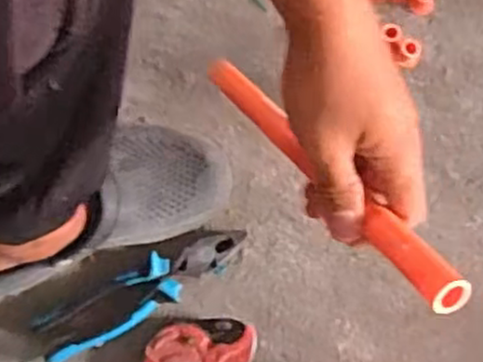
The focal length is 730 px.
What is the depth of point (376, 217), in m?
0.447
